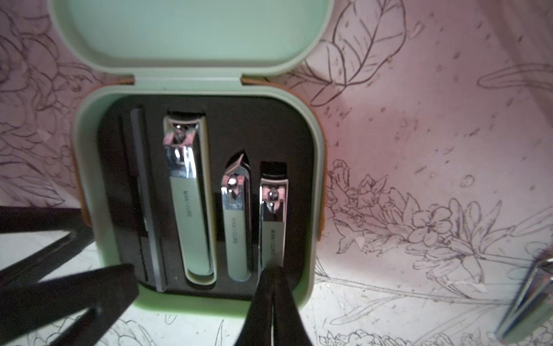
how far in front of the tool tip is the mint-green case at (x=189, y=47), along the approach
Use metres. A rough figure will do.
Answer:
0.03 m
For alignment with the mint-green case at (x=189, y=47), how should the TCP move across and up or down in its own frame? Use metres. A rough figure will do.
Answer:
left: 0.04 m, then up: 0.09 m
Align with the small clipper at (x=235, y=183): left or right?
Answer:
left
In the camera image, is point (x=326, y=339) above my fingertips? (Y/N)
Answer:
N
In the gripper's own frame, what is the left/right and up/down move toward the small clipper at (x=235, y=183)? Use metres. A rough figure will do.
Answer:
left: 0.02 m, then up: 0.04 m
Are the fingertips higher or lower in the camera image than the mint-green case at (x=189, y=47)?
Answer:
lower
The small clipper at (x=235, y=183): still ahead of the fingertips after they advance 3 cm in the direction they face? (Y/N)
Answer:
N
